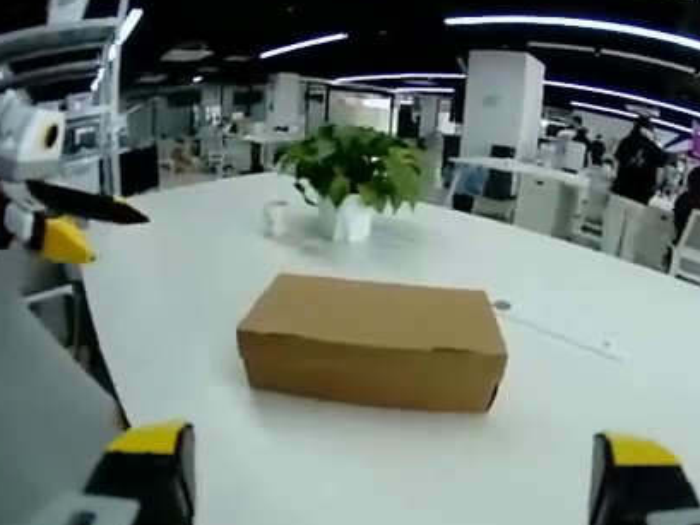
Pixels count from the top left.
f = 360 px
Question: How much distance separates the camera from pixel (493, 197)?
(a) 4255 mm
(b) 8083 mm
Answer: a

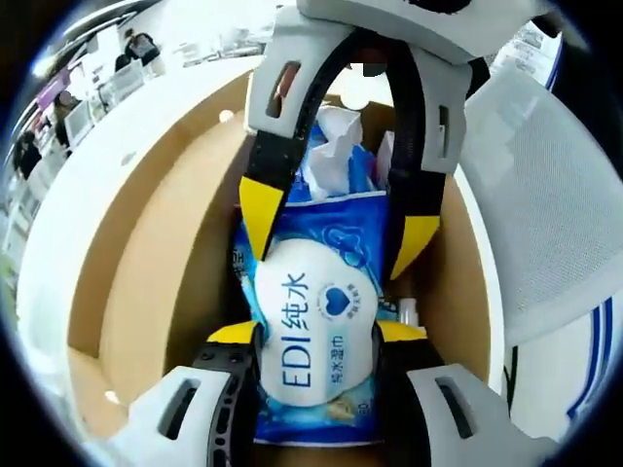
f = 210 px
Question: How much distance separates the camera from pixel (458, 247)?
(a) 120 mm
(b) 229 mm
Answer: a

